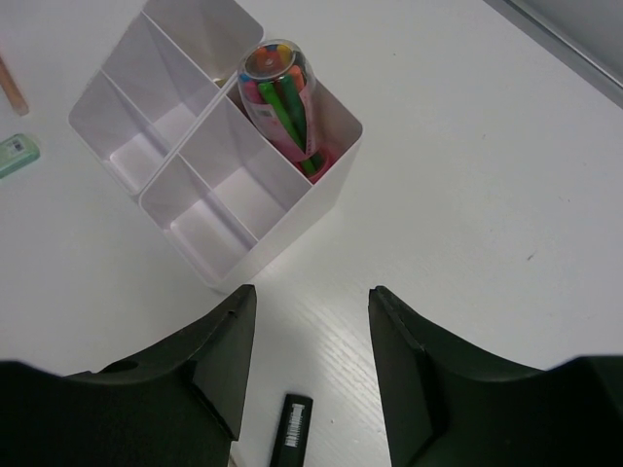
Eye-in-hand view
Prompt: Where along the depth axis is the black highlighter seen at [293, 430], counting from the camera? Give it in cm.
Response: 31 centimetres.

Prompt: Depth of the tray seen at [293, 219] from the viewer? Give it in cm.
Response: 29 centimetres.

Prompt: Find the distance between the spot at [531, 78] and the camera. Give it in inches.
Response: 17 inches.

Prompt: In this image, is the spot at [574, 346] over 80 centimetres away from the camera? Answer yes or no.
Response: No.

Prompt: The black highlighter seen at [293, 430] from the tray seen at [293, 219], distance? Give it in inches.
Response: 7 inches.

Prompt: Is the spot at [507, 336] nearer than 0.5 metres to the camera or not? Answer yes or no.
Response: Yes.

